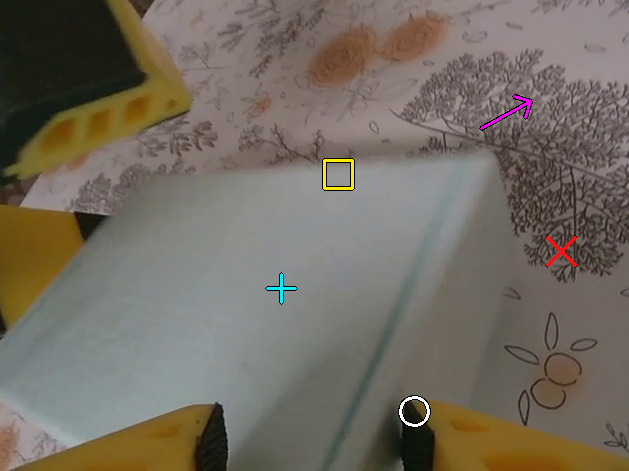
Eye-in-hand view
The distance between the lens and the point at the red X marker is 0.156 m.
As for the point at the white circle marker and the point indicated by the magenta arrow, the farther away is the point indicated by the magenta arrow.
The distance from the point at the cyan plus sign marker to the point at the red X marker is 0.091 m.
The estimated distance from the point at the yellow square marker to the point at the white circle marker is 0.075 m.
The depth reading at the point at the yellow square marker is 0.143 m.
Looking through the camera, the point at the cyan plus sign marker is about 0.126 m away.
